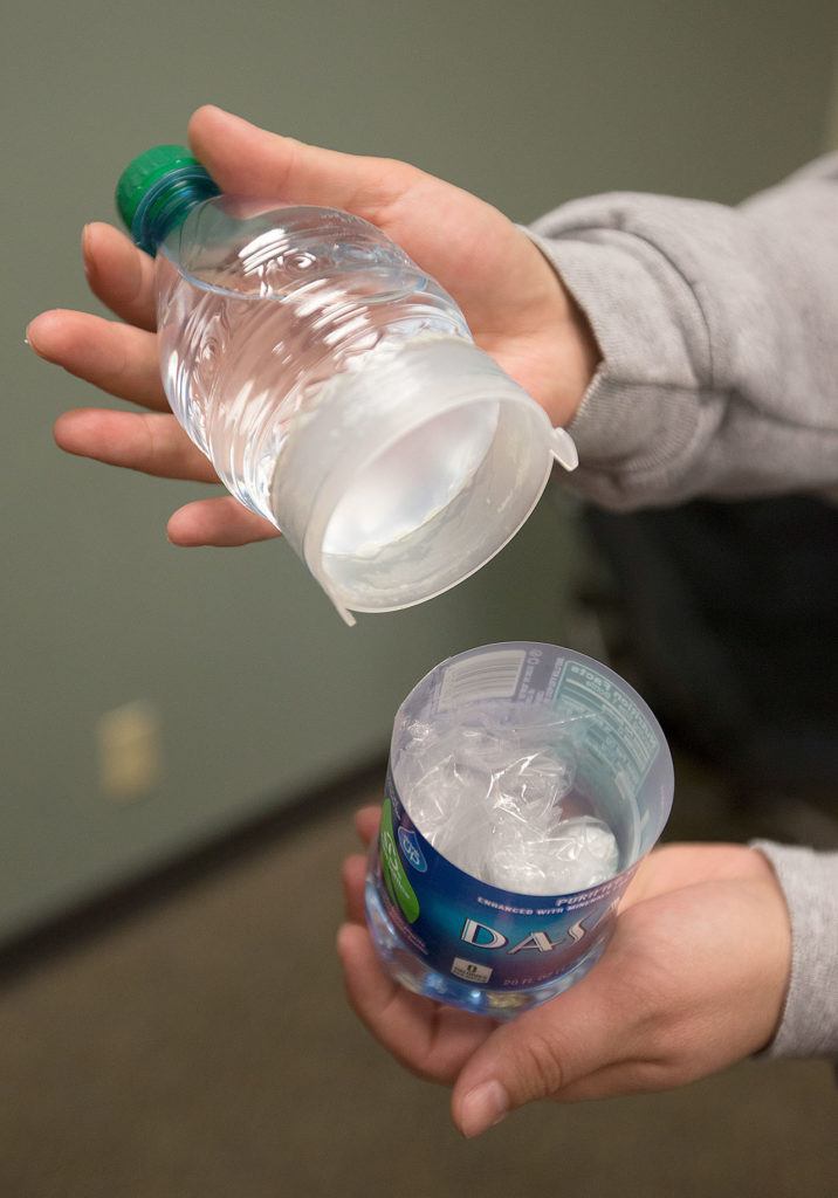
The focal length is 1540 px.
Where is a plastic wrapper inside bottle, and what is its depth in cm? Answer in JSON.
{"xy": [507, 797], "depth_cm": 43.3}
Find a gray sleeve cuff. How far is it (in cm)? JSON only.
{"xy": [637, 370], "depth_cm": 48.6}
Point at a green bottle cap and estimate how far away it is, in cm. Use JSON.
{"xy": [159, 192], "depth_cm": 41.4}
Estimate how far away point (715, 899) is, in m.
0.446
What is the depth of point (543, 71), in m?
0.652
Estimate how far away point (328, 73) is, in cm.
58.0
